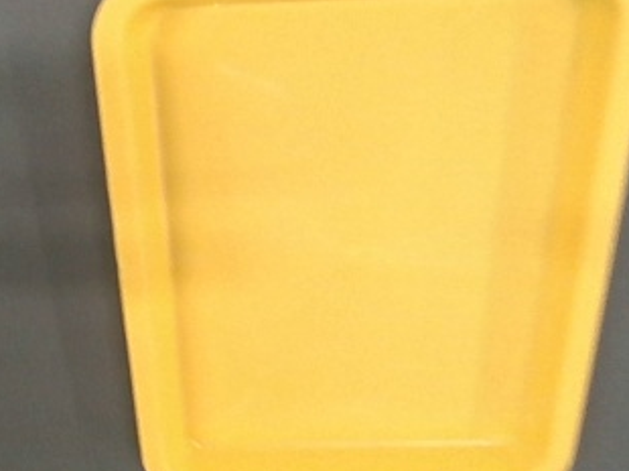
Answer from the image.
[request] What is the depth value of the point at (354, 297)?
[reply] Looking through the camera, the point at (354, 297) is about 480 millimetres away.
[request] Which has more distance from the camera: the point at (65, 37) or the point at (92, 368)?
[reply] Ranking the point at (92, 368) and the point at (65, 37) by depth, the farther comes out as the point at (92, 368).
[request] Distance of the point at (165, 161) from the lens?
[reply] Seen from the camera, the point at (165, 161) lies at a depth of 431 millimetres.
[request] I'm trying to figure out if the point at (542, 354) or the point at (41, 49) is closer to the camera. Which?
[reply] Measured from the camera, the closer of the point at (542, 354) and the point at (41, 49) is the point at (41, 49).
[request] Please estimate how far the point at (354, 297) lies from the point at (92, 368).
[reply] As the crow flies, the point at (354, 297) to the point at (92, 368) is 173 millimetres.
